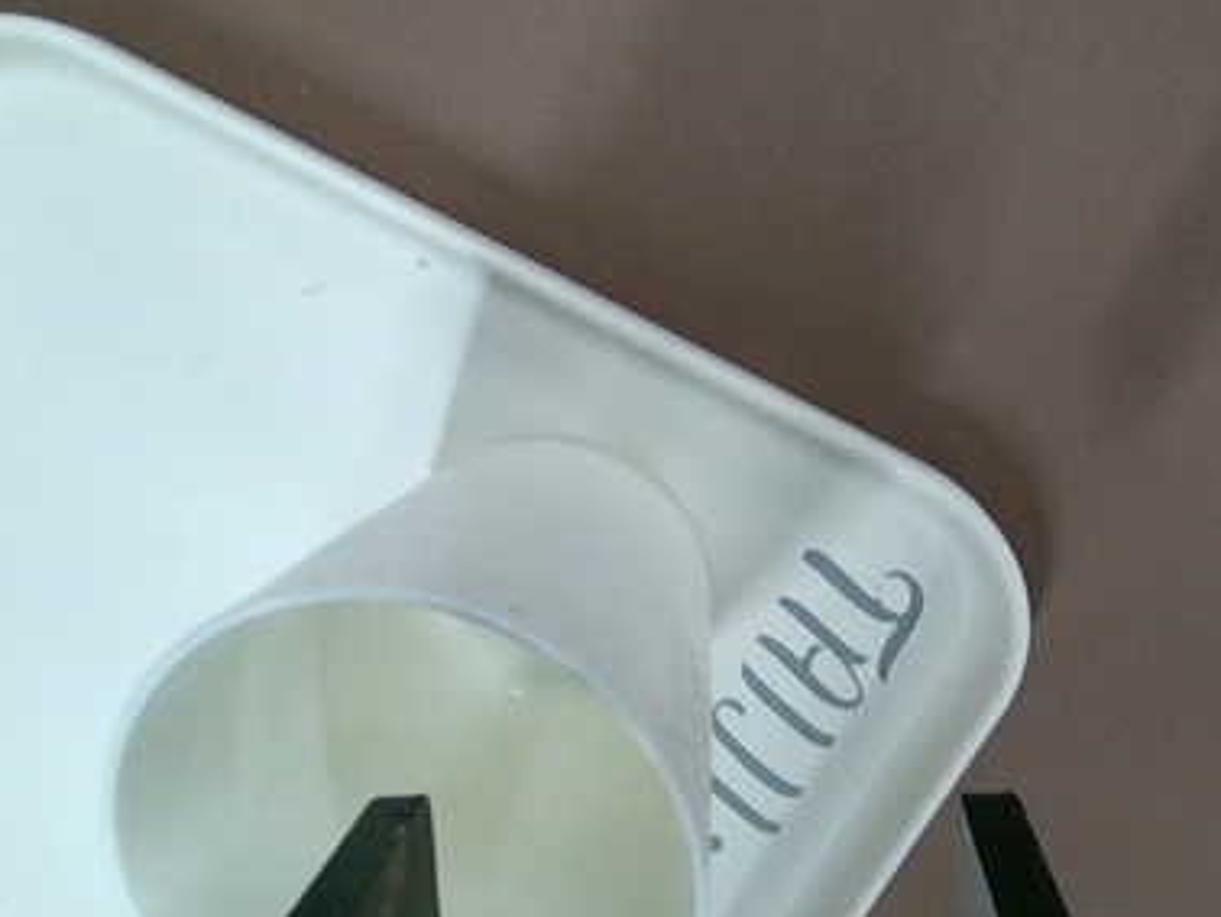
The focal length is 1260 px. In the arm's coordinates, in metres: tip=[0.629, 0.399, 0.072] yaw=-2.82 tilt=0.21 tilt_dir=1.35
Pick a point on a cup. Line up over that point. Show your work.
Cup: pixel (548, 776)
Where the gripper would land: (753, 598)
Gap right in the picture ≈ -0.035 m
Gap up in the picture ≈ -0.025 m
Picture right, in the arm's axes = (cos(yaw), sin(yaw)) = (cos(-2.82), sin(-2.82)) = (-0.949, -0.316)
Picture up, in the arm's axes = (-sin(yaw), cos(yaw)) = (0.316, -0.949)
Move = gap right × picture right + gap up × picture up = -0.035 × (-0.949, -0.316) + (-0.025) × (0.316, -0.949) = (0.025, 0.035) m
New position = tip + move = (0.629, 0.399) + (0.025, 0.035) = (0.654, 0.434) m
Length of the move = √(0.025² + 0.035²) = 0.043 m
Lined up before moving (within 0.02 m)? 0.043 ≥ 0.02, so no
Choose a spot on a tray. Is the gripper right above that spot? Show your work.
Tray: pixel (124, 348)
Where the gripper would land: (753, 598)
Gap right in the picture ≈ -0.114 m
Gap up in the picture ≈ 0.046 m
Picture right, in the arm's axes = (cos(yaw), sin(yaw)) = (cos(-2.82), sin(-2.82)) = (-0.949, -0.316)
Picture up, in the arm's axes = (-sin(yaw), cos(yaw)) = (0.316, -0.949)
Move = gap right × picture right + gap up × picture up = -0.114 × (-0.949, -0.316) + 0.046 × (0.316, -0.949) = (0.123, -0.008) m
New position = tip + move = (0.629, 0.399) + (0.123, -0.008) = (0.752, 0.391) m
Length of the move = √(0.123² + (-0.008)²) = 0.123 m
Lined up (within 0.02 m)? 0.123 ≥ 0.02, so no
